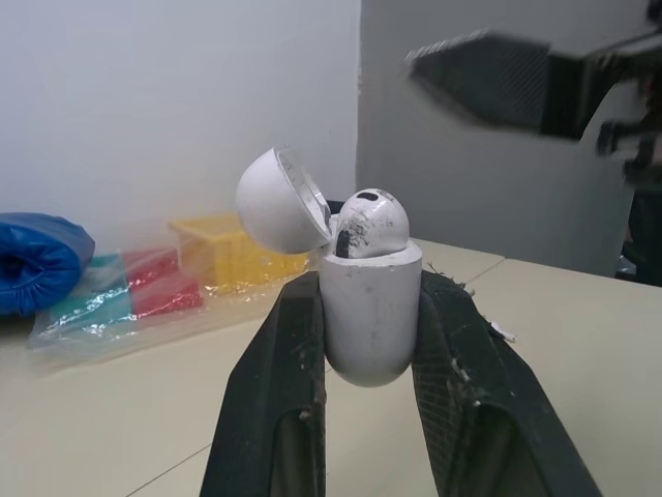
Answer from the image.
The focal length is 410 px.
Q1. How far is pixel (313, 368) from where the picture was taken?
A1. roughly 6 cm

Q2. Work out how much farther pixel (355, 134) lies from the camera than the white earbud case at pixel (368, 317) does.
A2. roughly 87 cm

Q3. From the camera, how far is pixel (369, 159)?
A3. roughly 92 cm

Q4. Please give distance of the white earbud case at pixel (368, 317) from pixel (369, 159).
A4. roughly 87 cm

